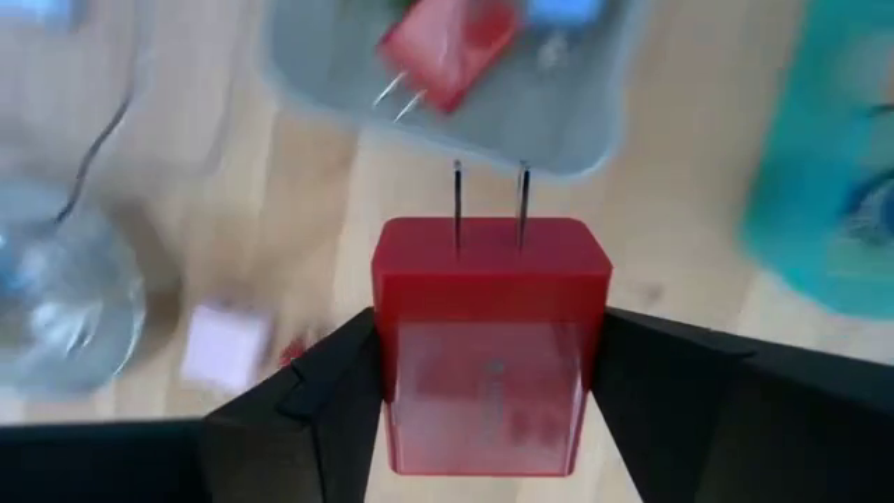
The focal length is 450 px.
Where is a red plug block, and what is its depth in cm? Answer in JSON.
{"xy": [492, 306], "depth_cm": 8.5}
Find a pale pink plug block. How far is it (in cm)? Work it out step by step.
Location: (228, 341)
Edges: (217, 387), (234, 310)
Span in the image = sqrt((234 - 217)^2 + (387 - 310)^2) = 79 px
Actual span: about 4.5 cm
Depth = focal length * actual span / span in the image = 450 * 4.5 / 79 = 25.6 cm
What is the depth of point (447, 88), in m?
0.22
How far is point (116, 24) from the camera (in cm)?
24.1
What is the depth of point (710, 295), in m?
0.26
